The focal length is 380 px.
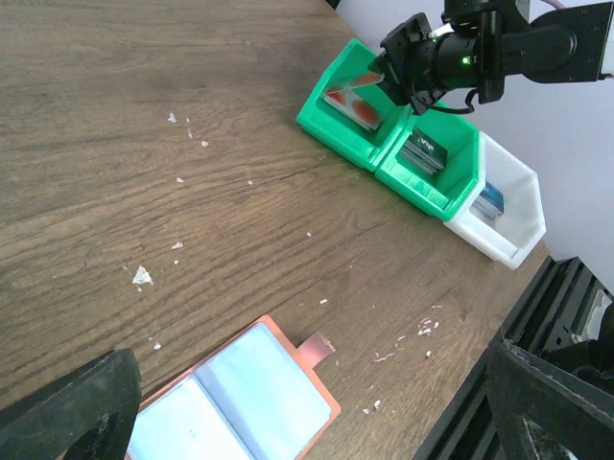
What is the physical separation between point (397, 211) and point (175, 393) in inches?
14.00

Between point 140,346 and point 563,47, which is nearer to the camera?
point 140,346

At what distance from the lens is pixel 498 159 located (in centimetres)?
59.3

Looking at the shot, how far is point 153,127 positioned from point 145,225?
0.403 ft

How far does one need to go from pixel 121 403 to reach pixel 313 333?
27.0cm

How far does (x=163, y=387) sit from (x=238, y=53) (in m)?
0.458

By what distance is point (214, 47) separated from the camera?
516mm

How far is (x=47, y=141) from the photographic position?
328 millimetres

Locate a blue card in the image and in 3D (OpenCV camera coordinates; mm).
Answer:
(491, 199), at (290, -54, 599)

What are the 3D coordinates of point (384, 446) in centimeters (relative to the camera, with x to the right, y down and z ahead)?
(6.3, 18.4, 32.1)

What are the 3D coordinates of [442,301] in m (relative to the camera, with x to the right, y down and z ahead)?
(0.160, 0.083, 0.454)

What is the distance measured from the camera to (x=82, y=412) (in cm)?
7.3

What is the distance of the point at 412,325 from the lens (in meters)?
0.411

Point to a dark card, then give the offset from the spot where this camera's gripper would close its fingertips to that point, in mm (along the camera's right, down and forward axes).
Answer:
(422, 151), offset (170, -159, 477)

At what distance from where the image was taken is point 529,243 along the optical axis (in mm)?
509

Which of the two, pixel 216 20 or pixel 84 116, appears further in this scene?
pixel 216 20

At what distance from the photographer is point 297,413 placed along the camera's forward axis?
0.292m

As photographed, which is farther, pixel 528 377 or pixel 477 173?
pixel 477 173

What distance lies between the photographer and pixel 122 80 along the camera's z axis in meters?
0.407
